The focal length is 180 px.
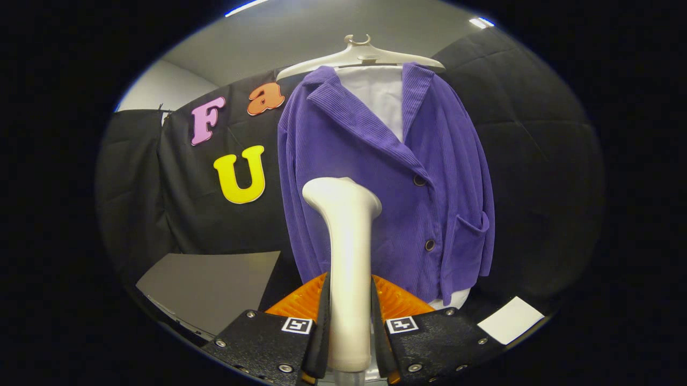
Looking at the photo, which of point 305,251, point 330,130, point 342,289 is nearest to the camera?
point 342,289

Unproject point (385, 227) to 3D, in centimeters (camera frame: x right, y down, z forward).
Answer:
(5.8, 5.0, 27.2)

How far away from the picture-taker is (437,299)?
271 mm

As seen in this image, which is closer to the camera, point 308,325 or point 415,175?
point 308,325

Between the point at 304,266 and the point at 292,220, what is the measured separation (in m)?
0.104

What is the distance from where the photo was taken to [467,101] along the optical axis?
0.587m

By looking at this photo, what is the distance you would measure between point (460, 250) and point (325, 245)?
24.4 cm

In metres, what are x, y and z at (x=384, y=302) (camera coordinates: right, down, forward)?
(0.023, 0.074, 0.092)

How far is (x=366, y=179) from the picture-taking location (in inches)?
10.43

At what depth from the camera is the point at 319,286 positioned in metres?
0.116

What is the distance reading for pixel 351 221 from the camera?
0.137 m

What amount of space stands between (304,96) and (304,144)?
3.99 inches

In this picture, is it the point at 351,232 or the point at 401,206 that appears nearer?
the point at 351,232

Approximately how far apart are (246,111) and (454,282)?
115.0cm

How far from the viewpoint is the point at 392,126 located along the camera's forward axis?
25.7 cm

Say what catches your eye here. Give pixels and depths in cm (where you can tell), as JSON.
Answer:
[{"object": "small flat white rectangular sheet", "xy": [510, 320]}, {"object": "pale curved plastic hanger", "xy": [360, 56]}, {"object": "purple corduroy jacket", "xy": [375, 176], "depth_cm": 26.4}, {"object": "smooth cream-white plastic garment steamer", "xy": [348, 268], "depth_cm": 11.6}, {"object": "flat grey desk", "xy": [214, 289], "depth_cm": 23.3}, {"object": "smooth white inner garment", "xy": [382, 99], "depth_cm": 25.0}]

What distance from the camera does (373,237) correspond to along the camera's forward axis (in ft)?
0.890

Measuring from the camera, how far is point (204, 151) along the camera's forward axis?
68.0cm
